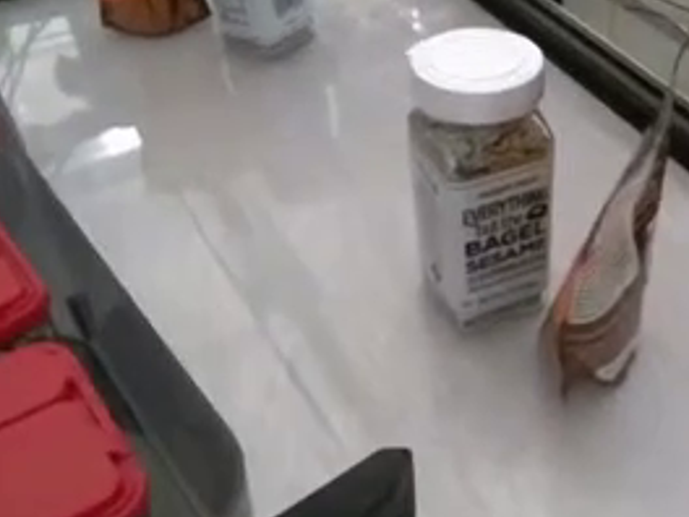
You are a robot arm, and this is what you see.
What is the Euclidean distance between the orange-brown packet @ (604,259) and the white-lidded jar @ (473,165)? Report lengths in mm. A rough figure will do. 55 mm
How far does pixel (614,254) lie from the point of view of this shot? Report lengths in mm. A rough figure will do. 280 mm
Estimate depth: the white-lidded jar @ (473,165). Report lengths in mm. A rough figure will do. 292 mm
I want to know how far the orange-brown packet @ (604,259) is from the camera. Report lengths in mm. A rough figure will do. 278 mm
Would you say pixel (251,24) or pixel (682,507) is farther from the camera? Pixel (251,24)
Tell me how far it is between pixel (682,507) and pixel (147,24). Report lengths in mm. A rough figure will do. 433 mm
